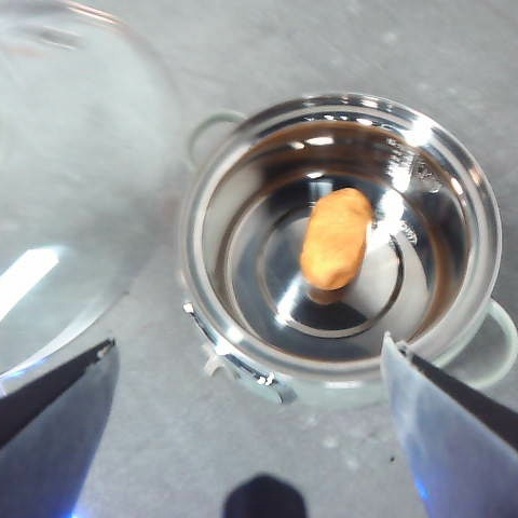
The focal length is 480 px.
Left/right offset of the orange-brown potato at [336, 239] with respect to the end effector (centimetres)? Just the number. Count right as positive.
6.3
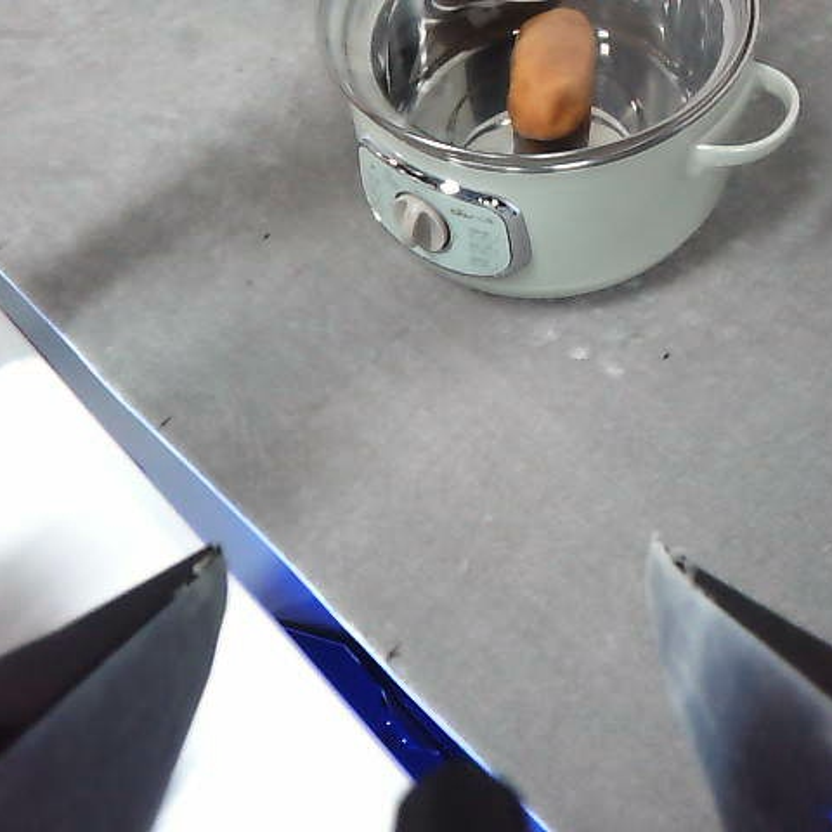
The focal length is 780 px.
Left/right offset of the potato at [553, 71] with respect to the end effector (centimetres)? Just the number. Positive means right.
6.3
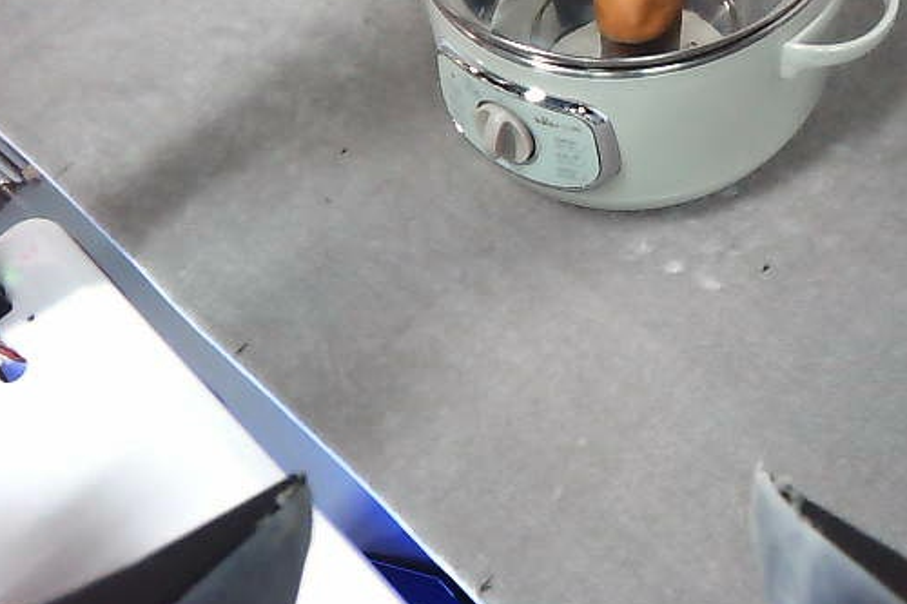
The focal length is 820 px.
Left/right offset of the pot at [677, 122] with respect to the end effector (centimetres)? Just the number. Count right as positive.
6.9
